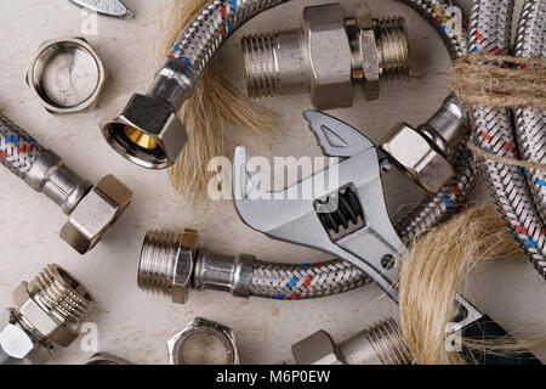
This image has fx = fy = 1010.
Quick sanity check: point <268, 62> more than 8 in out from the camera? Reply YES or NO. YES
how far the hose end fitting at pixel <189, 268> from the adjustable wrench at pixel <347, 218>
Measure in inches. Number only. 2.2
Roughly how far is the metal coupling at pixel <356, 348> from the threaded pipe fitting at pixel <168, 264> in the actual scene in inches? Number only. 2.8
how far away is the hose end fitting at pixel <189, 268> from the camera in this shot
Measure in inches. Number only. 13.6
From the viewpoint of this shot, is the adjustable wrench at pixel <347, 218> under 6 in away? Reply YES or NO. NO
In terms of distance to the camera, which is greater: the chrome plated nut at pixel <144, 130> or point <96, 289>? point <96, 289>
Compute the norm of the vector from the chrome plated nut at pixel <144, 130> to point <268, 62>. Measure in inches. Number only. 2.1
